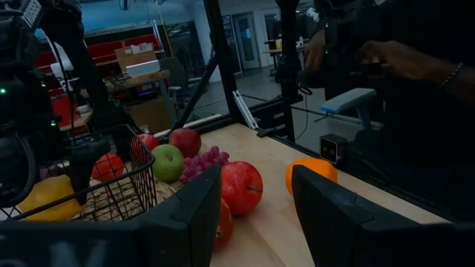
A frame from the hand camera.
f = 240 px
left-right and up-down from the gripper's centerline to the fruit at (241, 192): 0.8 cm left; 14.4 cm down.
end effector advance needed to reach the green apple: 35.6 cm.
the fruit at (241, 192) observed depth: 35.4 cm.
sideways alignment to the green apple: 15.9 cm left.
